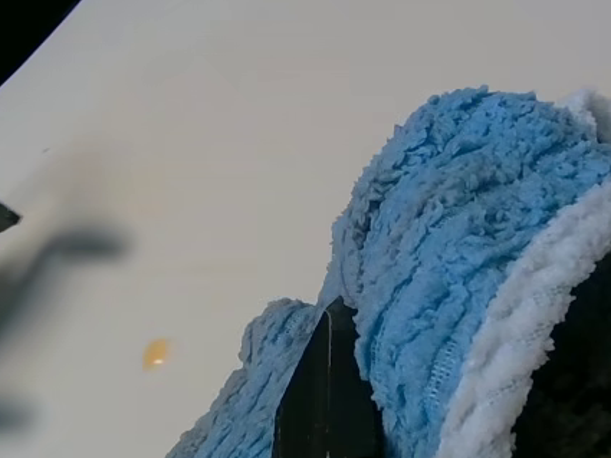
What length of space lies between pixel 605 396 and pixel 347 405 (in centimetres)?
5.4

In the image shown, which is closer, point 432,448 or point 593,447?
point 432,448

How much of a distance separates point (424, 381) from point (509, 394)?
0.040 ft

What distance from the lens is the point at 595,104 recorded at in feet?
0.394

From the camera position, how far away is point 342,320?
0.341 ft

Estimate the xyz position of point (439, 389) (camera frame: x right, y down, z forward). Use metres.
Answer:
(0.019, 0.023, 0.080)

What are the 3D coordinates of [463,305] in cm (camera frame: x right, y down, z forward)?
(2.4, 1.2, 8.4)

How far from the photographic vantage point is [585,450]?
104mm

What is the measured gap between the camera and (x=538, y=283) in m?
0.081

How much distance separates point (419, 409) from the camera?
0.080 meters

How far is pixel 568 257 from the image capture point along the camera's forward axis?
8.0 cm

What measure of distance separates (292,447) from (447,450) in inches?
0.89

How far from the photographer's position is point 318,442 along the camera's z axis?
78mm

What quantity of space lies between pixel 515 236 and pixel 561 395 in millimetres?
41

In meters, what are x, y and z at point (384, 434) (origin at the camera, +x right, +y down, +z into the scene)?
(0.012, 0.031, 0.082)

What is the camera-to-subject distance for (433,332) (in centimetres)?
8.4

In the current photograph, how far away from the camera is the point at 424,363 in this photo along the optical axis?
0.270 feet

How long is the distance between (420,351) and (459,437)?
0.014 meters
